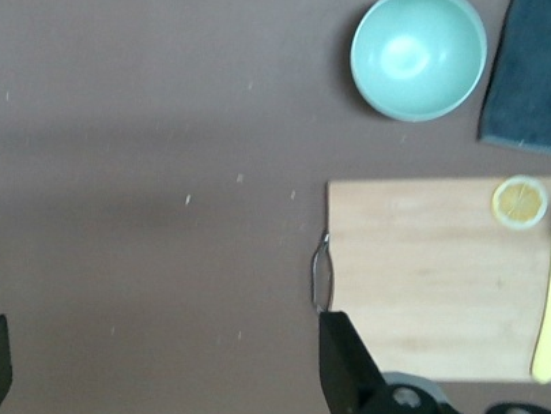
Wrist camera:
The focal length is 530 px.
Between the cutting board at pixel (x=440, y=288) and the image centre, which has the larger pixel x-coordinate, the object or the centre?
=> the object
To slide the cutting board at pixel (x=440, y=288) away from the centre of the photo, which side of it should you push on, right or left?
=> left
